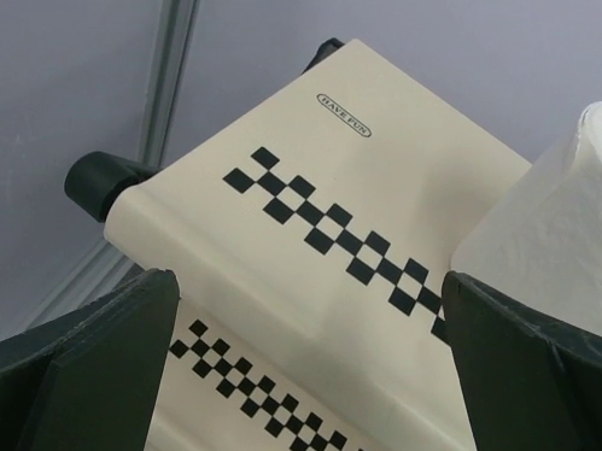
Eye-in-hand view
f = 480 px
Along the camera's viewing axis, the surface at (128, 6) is 17.7 inches out.
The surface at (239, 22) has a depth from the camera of 20.5 inches.
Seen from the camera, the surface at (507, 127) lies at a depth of 19.3 inches.
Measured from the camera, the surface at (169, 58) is 21.9 inches away.
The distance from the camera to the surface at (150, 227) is 7.7 inches.
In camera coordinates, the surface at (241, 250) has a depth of 8.1 inches.
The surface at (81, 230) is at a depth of 24.0 inches.
